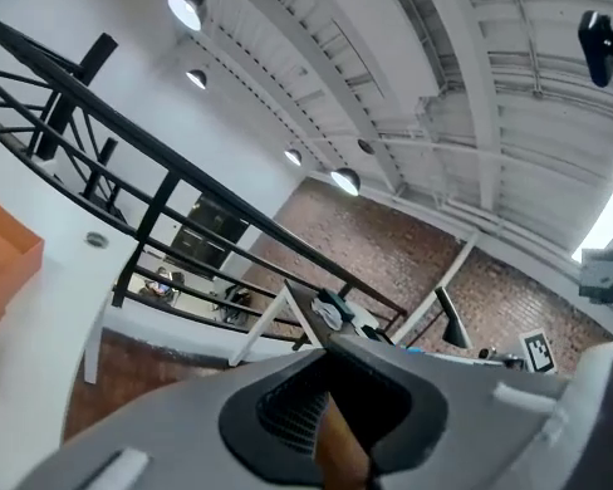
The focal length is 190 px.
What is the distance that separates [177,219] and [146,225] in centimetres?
14.7

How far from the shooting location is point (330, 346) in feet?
0.30

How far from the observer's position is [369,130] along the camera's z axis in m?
2.47

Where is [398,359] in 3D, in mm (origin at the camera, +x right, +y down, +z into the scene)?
(39, 50, 69)

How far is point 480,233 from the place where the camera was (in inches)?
85.84

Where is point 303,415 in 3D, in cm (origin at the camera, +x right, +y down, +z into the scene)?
(-0.3, 8.0, 7.1)

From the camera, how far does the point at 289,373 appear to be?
7.0cm

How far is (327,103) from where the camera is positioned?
264.4cm

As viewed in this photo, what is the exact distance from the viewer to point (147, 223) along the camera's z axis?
0.70 metres

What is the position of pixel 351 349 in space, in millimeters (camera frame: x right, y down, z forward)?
(21, 50, 82)

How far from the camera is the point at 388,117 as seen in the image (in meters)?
2.11

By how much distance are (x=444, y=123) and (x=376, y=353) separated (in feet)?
8.55

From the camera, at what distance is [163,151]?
0.63 metres

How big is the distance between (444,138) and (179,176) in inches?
104.04

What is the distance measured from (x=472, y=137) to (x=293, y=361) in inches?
102.05

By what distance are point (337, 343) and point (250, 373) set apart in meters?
0.04

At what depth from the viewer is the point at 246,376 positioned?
67 mm
